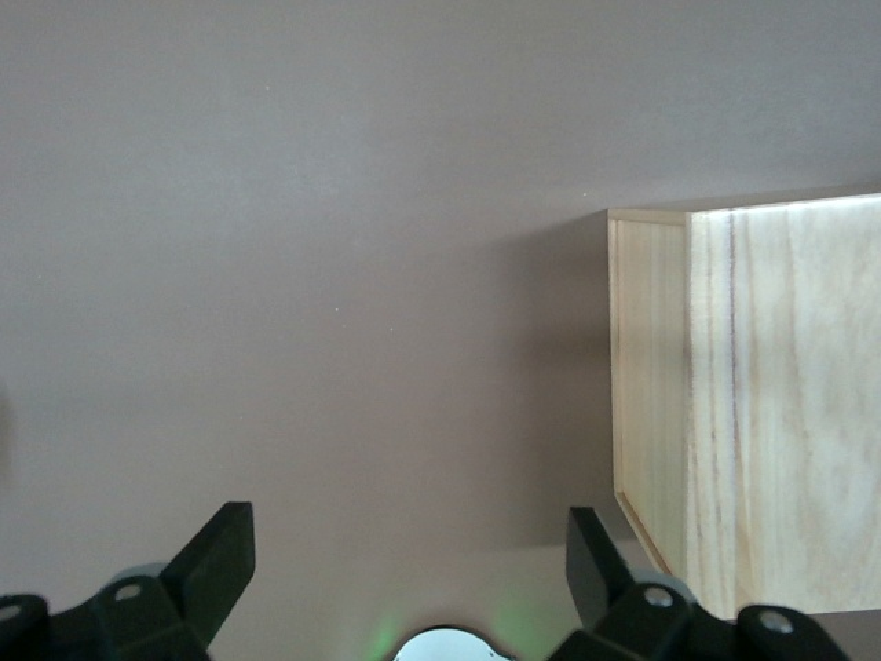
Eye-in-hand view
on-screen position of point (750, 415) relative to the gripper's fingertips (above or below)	above
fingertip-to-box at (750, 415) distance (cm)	34.4
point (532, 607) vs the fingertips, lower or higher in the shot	lower
